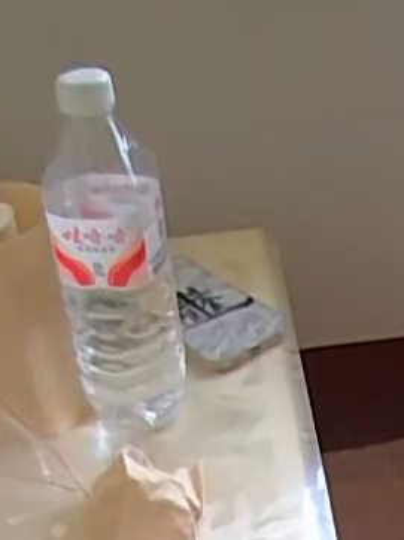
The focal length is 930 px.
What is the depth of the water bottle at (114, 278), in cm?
52.2
